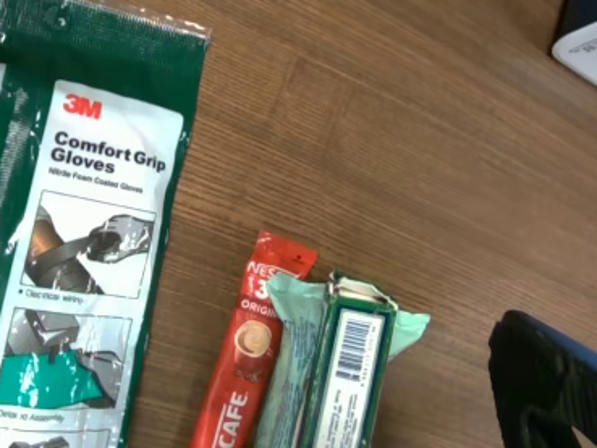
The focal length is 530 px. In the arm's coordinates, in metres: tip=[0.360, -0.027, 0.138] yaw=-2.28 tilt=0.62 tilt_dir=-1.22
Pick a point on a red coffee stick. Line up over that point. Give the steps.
Red coffee stick: pixel (280, 256)
Where the gripper would land: (113, 259)
Error right in the picture: about 0.081 m
Error up in the picture: about 0.000 m
Picture right, in the arm's axes = (cos(yaw), sin(yaw)) = (cos(-2.28), sin(-2.28)) = (-0.651, -0.759)
Picture up, in the arm's axes = (-sin(yaw), cos(yaw)) = (0.759, -0.651)
Move = error right * picture right + error up * picture up = 0.081 * (-0.651, -0.759) + 0.000 * (0.759, -0.651) = (-0.053, -0.061) m
Target = tip + move = (0.360, -0.027) + (-0.053, -0.061) = (0.307, -0.088) m
Length of the move = sqrt((-0.053)^2 + (-0.061)^2) = 0.081 m
Lined up before moving (within 0.02 m)? 0.081 >= 0.02, so no
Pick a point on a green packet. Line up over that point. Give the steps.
Green packet: pixel (15, 125)
Where the gripper would land: (113, 259)
Error right in the picture: about -0.041 m
Error up in the picture: about 0.056 m
Picture right, in the arm's axes = (cos(yaw), sin(yaw)) = (cos(-2.28), sin(-2.28)) = (-0.651, -0.759)
Picture up, in the arm's axes = (-sin(yaw), cos(yaw)) = (0.759, -0.651)
Move = error right * picture right + error up * picture up = -0.041 * (-0.651, -0.759) + 0.056 * (0.759, -0.651) = (0.069, -0.005) m
Target = tip + move = (0.360, -0.027) + (0.069, -0.005) = (0.429, -0.032) m
Length of the move = sqrt(0.069^2 + (-0.005)^2) = 0.069 m
Lined up before moving (within 0.02 m)? 0.069 >= 0.02, so no
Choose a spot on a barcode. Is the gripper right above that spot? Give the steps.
Barcode: pixel (356, 329)
Where the gripper would land: (113, 259)
Error right in the picture: about 0.085 m
Error up in the picture: about -0.023 m
Picture right, in the arm's axes = (cos(yaw), sin(yaw)) = (cos(-2.28), sin(-2.28)) = (-0.651, -0.759)
Picture up, in the arm's axes = (-sin(yaw), cos(yaw)) = (0.759, -0.651)
Move = error right * picture right + error up * picture up = 0.085 * (-0.651, -0.759) + (-0.023) * (0.759, -0.651) = (-0.073, -0.050) m
Target = tip + move = (0.360, -0.027) + (-0.073, -0.050) = (0.287, -0.077) m
Length of the move = sqrt((-0.073)^2 + (-0.050)^2) = 0.088 m
Lined up (within 0.02 m)? 0.088 >= 0.02, so no
